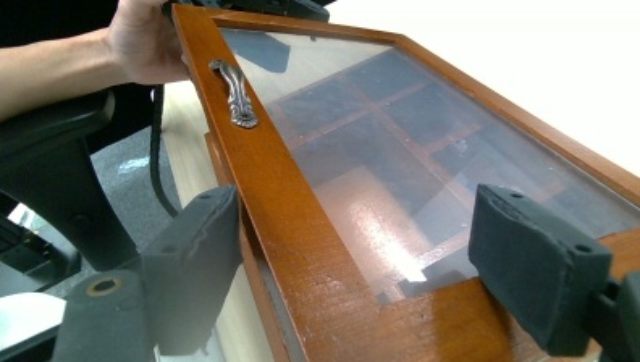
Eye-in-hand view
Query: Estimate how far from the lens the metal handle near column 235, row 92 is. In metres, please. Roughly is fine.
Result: 0.17 m from the camera.
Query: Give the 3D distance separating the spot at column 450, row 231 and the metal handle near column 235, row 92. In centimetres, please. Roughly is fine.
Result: Looks like 12 cm.
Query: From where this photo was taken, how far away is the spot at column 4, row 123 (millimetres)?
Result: Approximately 363 mm.
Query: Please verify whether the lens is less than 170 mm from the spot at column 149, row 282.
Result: yes
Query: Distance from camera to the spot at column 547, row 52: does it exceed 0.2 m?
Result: yes
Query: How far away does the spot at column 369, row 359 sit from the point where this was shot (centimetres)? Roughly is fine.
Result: About 7 cm from the camera.
